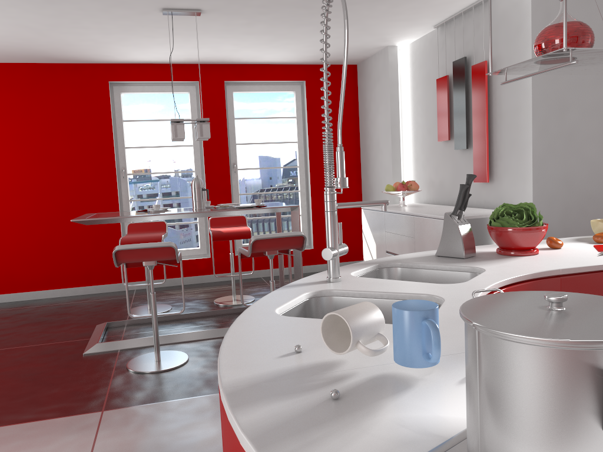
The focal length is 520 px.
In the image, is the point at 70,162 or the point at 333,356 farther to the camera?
the point at 70,162

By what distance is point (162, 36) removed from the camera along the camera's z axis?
4894mm

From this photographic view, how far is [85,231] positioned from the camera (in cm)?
595

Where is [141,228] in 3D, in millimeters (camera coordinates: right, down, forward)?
(-1596, 26, 5194)

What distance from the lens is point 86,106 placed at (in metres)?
5.85

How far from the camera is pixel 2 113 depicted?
5647mm

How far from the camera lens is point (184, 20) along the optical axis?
14.6 feet

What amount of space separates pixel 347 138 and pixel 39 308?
4.04 meters

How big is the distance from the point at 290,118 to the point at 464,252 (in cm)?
483

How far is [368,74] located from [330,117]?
4.88 metres

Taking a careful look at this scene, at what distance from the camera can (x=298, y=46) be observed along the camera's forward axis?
553 centimetres

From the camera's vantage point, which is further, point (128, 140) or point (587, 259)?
point (128, 140)

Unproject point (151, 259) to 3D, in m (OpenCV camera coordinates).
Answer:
(-0.97, 0.22, 3.39)

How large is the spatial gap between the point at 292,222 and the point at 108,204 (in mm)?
2770

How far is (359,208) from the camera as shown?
6774 millimetres

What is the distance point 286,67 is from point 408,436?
20.1 feet

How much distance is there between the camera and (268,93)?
648 centimetres

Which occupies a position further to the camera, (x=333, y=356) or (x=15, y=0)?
(x=15, y=0)

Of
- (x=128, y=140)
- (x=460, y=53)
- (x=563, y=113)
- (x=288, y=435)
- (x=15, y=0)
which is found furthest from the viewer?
(x=128, y=140)

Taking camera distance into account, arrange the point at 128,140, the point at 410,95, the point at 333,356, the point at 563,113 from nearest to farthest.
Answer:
the point at 333,356
the point at 563,113
the point at 410,95
the point at 128,140

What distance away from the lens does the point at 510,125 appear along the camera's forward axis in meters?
4.13

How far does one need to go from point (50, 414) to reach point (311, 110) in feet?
15.3

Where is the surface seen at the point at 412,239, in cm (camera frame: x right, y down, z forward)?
(94, 11, 442)
